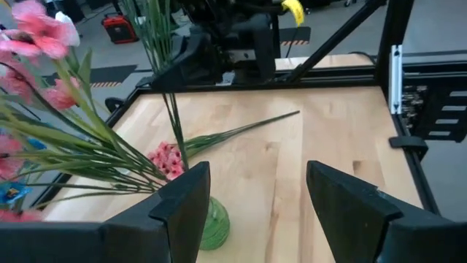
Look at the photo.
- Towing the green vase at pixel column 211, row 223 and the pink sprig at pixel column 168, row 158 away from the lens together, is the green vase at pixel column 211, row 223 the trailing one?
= yes
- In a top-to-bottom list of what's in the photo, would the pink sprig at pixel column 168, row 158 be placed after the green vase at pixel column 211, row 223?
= no
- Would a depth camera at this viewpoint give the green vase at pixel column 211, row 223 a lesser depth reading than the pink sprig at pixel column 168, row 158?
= yes
